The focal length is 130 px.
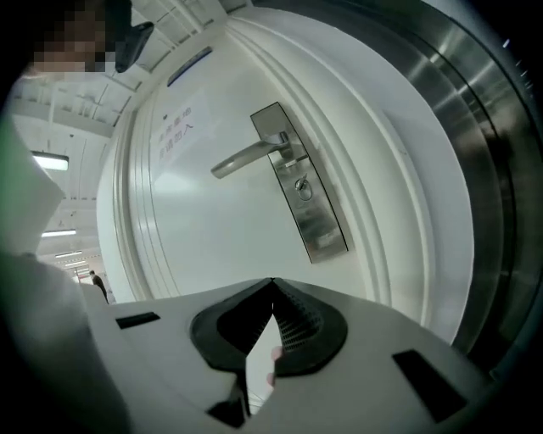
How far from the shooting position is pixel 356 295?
0.630 feet

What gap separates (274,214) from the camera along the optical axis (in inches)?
9.24

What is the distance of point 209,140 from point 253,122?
123mm

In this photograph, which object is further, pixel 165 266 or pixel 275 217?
pixel 165 266

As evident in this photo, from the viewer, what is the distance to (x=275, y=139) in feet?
0.533

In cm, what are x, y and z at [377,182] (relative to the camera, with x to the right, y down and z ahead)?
(14.9, -4.7, 14.7)

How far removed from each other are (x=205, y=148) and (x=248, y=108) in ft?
0.462

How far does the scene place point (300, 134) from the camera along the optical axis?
21.2 centimetres

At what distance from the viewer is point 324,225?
0.204 metres

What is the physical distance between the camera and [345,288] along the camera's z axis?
7.83 inches

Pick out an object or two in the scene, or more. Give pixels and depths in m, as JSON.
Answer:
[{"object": "lock", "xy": [302, 188], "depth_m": 0.211}]

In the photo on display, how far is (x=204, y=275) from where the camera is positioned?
0.288 meters

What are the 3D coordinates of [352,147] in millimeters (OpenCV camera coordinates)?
(119, -102, 157)

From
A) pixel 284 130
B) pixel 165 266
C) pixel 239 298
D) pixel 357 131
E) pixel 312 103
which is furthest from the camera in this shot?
pixel 165 266

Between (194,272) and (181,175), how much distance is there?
270 mm

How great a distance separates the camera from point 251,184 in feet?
0.806

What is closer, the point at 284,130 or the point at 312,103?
the point at 312,103

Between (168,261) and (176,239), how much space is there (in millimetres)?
103
